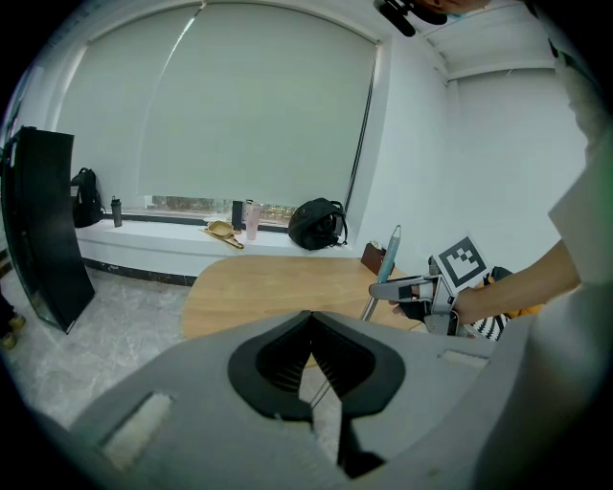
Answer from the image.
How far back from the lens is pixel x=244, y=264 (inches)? ~21.3 inches
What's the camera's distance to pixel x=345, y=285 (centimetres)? ~54.2 centimetres
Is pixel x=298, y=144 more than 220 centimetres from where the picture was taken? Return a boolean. false
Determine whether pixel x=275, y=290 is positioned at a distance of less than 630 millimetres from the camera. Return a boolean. true
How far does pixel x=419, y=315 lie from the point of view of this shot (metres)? ~0.213 metres
